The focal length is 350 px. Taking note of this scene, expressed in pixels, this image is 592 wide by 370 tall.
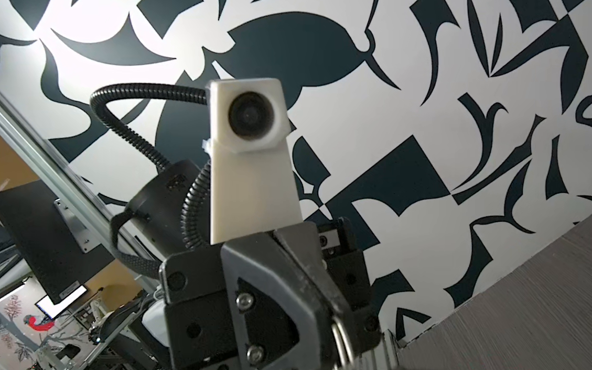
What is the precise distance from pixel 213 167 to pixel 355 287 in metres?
0.096

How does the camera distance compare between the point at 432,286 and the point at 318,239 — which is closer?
the point at 318,239

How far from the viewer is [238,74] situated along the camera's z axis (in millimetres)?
635

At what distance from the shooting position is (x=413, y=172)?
645 mm

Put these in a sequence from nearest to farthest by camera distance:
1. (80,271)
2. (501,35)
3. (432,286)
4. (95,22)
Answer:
(501,35)
(95,22)
(432,286)
(80,271)

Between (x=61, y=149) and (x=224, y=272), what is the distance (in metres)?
0.672

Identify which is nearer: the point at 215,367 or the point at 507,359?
the point at 215,367

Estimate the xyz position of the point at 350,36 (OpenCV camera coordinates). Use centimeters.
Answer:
(9.6, -24.0, 59.9)

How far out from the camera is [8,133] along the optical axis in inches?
27.02

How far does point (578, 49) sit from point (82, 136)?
0.900 m

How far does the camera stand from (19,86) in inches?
27.01

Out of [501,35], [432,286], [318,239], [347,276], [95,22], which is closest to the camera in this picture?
[318,239]

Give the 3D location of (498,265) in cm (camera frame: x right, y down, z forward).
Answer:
(41.4, 15.5, 66.8)

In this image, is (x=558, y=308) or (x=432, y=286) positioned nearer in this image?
(x=558, y=308)

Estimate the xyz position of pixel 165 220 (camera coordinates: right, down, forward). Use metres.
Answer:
(-0.080, 0.021, 0.238)

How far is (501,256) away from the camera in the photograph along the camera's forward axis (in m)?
0.663

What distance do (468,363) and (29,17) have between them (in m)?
0.889

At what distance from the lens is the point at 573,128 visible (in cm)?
59.2

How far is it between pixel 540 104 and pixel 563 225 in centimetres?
23.5

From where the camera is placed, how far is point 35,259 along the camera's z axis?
704mm

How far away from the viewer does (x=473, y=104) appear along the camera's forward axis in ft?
1.981

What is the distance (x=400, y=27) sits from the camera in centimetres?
58.7

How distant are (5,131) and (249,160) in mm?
695
